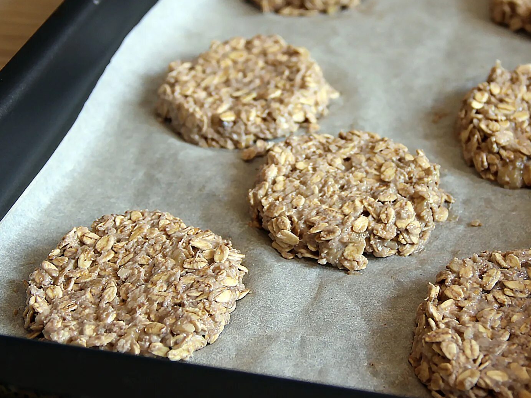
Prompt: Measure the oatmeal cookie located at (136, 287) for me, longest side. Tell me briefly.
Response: It measures roughly 8.0 cm.

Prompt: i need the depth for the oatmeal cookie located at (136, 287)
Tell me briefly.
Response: The oatmeal cookie located at (136, 287) sits about 43.4 cm away.

